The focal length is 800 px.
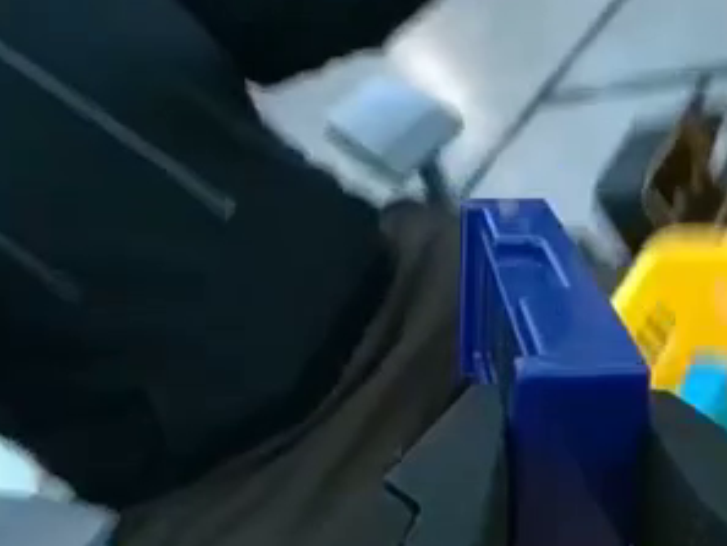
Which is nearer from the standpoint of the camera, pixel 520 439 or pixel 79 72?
pixel 520 439

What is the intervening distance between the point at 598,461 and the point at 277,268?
53.9 centimetres

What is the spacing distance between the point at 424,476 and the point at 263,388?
21.25 inches

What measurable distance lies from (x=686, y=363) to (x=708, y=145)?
0.102 m

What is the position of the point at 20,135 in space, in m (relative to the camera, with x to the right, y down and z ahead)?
(-0.214, -0.087, 0.544)

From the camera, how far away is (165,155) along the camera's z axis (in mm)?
583

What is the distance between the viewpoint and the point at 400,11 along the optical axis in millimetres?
596

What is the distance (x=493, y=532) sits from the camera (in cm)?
7.0

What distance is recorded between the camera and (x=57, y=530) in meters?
0.657

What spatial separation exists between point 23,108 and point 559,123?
4.659 feet

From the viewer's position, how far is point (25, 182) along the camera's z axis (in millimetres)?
543

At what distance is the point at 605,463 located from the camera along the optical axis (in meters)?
0.086

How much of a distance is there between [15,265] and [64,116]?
10.1 centimetres

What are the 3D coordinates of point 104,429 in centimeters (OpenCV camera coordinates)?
(-18.3, 11.3, 60.7)

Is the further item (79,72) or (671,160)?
(79,72)

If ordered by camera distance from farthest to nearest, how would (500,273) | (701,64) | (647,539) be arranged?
(701,64)
(500,273)
(647,539)

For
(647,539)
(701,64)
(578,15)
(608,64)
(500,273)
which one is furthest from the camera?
(578,15)

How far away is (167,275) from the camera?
1.900 ft

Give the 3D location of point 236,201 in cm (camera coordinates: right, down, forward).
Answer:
(-9.0, -5.2, 60.8)

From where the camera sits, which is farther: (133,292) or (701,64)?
(701,64)

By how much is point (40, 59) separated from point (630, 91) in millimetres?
1399

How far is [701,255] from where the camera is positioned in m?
0.226

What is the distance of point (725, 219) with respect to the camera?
307mm
